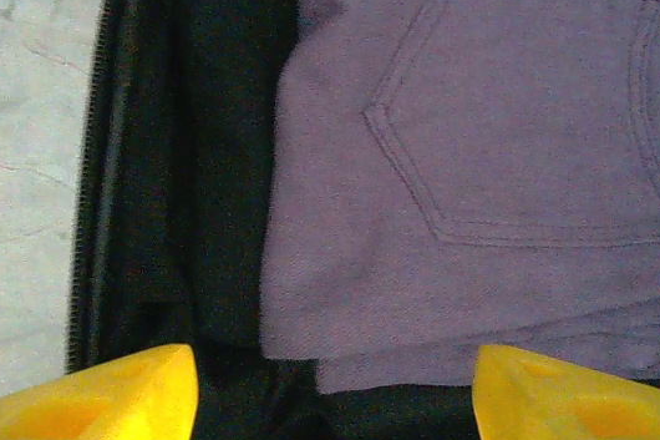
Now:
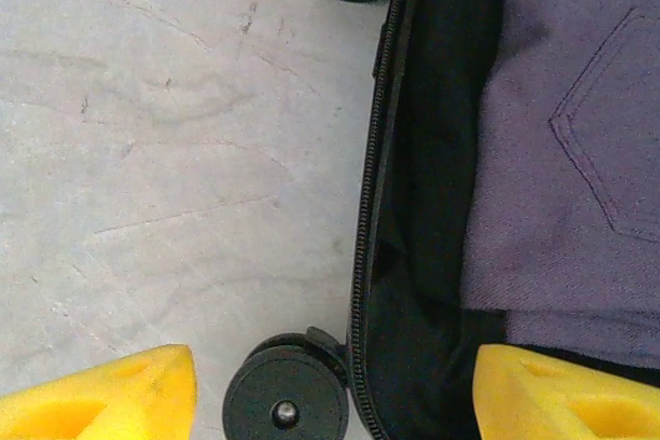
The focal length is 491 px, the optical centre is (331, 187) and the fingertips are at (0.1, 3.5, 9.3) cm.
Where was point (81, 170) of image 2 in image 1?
out of view
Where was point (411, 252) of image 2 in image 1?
[197, 297]
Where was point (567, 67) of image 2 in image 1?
[377, 45]
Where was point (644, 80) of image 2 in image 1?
[468, 55]
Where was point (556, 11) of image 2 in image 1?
out of view
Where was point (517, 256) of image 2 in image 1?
[325, 287]
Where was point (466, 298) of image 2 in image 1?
[268, 348]
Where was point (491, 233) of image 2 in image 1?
[292, 260]
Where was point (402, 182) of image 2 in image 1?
[183, 208]
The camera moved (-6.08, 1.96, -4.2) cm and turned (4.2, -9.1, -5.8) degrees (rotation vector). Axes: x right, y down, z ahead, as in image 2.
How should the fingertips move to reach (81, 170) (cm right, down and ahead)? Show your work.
Same point in image 1: out of view, so can't triangulate
Depth by eye ≈ 29.1 cm
Right of the camera ≈ -15.0 cm
Down from the camera ≈ -1.0 cm
From the fingertips = (right, down, depth) - fingertips = (-15.0, -1.0, 29.1) - (0.1, 3.5, 9.3) = (-15.1, -4.5, 19.8) cm
Between the fingers? no
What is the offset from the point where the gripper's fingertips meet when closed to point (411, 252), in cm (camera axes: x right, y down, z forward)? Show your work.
Same point in image 1: (197, 297)
Lens distortion: small
With the camera's turn undone = (197, 297) rotated by (-4.2, 9.1, 5.8) degrees = (264, 321)
Parallax in x = 264 - 411 = -147 px
Pixels from centre = 264 - 331 = -67 px
Depth = (focal length × move right - pixels from centre × move ahead) / parallax = (491 × (-6.08) - (-67) × (-4.2)) / (-147) = (-2985.28 - 281.4) / (-147) = -3266.68 / (-147) = 22.2 cm
Right of the camera = (x - centre x) × depth / focal length = (411 - 331) × 22.2 / 491 = 3.6 cm
Down from the camera = (y - centre y) × depth / focal length = (252 - 187) × 22.2 / 491 = 2.9 cm
From the fingertips = (right, down, depth) - fingertips = (3.6, 2.9, 22.2) - (0.1, 3.5, 9.3) = (3.5, -0.6, 12.9) cm
Between the fingers? no
